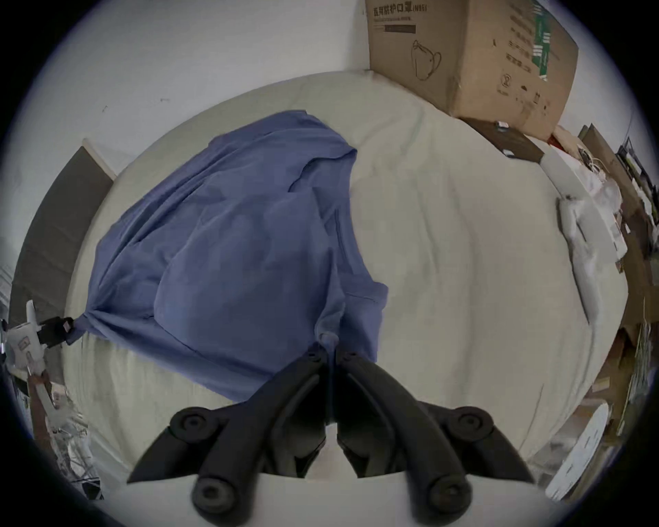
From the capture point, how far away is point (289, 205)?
203 millimetres

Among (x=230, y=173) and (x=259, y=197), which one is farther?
(x=230, y=173)

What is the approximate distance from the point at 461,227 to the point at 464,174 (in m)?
0.10

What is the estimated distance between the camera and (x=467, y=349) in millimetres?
128

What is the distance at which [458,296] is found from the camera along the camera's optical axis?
0.485 ft

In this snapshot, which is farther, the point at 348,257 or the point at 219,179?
the point at 219,179

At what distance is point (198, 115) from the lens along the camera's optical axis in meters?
0.56

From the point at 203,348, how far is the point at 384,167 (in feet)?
0.95

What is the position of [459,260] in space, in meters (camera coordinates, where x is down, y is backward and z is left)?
(-0.003, -0.162, -0.125)

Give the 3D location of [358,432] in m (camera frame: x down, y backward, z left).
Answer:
(0.074, -0.064, -0.013)

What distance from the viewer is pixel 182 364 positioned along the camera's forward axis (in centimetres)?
14.4

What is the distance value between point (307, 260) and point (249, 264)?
6.0cm

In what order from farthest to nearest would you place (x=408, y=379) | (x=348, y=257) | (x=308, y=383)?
1. (x=348, y=257)
2. (x=408, y=379)
3. (x=308, y=383)

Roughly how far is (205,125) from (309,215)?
0.58m

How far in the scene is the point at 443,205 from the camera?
190mm

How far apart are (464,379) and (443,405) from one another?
2.8cm

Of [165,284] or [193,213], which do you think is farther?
[193,213]

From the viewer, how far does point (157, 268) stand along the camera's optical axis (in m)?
0.19

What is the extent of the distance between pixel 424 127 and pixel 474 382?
380 millimetres

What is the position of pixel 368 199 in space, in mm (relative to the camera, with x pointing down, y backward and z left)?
(-70, -202, -42)

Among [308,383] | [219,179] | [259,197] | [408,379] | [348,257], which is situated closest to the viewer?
[308,383]

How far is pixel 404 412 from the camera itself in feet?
0.16

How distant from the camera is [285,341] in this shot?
151 mm
